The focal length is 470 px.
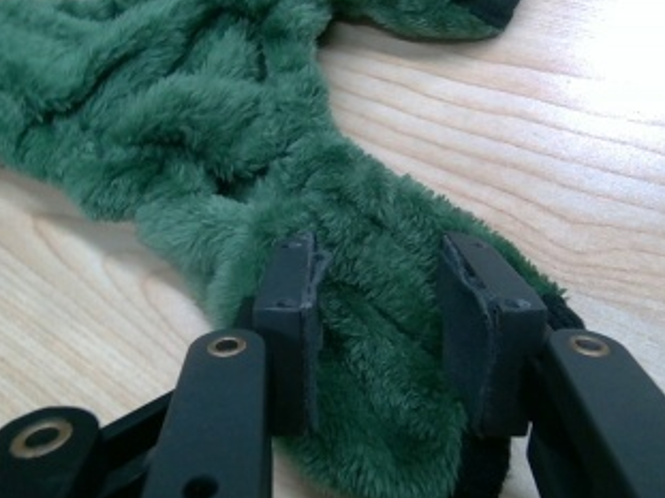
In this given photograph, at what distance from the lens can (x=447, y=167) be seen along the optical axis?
0.13 metres

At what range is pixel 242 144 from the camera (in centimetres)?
11.2

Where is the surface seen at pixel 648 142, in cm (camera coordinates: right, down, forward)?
(8.9, -3.0, 12.8)

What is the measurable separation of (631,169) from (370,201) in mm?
79

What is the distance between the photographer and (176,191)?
12.4cm

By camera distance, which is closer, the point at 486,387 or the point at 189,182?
the point at 486,387

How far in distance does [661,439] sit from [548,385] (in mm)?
16

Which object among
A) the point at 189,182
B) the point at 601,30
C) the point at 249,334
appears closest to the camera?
the point at 249,334

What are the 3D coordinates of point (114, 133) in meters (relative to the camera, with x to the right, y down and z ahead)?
(-0.059, -0.031, 0.126)

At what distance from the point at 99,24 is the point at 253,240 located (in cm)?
9.8

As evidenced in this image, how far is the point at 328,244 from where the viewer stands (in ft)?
0.31

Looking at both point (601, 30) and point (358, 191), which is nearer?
point (358, 191)

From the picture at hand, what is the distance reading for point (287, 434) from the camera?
7.4 centimetres

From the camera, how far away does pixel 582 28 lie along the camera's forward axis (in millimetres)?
151

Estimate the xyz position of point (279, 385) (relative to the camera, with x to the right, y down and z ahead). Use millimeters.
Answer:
(-8, 21, 73)

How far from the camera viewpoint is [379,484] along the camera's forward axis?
0.253 ft

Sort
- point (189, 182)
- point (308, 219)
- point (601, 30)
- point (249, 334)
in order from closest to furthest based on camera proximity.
point (249, 334)
point (308, 219)
point (189, 182)
point (601, 30)

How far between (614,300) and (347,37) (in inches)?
4.73

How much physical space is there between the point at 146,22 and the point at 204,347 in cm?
10.9

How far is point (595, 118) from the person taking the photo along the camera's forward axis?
133 millimetres

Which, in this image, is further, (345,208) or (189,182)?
(189,182)

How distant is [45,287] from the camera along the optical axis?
12.9cm

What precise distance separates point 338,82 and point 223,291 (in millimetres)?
91
